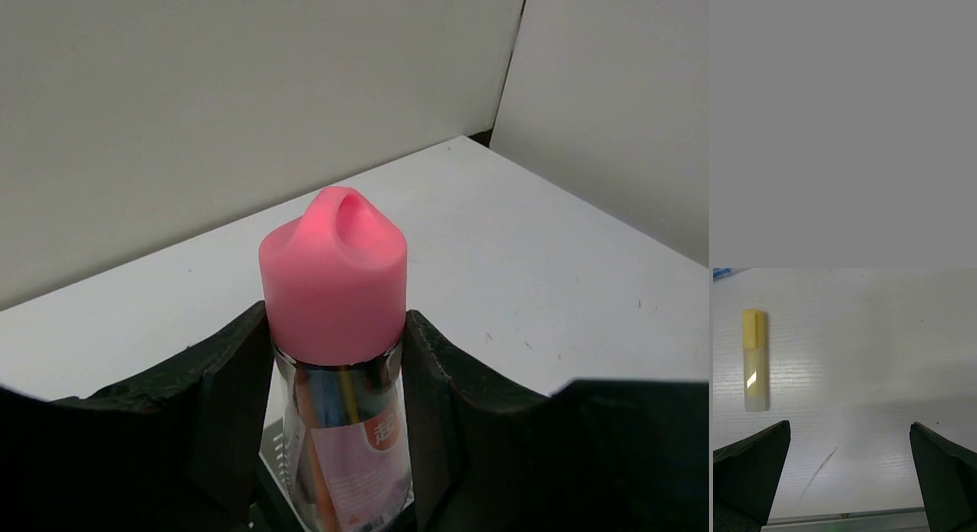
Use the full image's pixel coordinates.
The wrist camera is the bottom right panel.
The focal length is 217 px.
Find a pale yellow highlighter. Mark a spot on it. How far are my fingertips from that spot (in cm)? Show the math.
Where the fingertips would meet: at (849, 426), depth ~ 14.9 cm
Pale yellow highlighter: at (754, 367), depth ~ 24.7 cm
Forward = object depth - fingertip depth = 24.7 - 14.9 = 9.8 cm
Right of the fingertips ~ -11.3 cm
Down from the fingertips ~ -5.5 cm
Straight-line distance = sqrt(forward**2 + right**2 + down**2) = sqrt(9.8**2 + (-11.3)**2 + (-5.5)**2) = 15.9 cm
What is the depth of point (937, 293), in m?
0.247
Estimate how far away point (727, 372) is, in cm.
26.1
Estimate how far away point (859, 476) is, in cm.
26.9
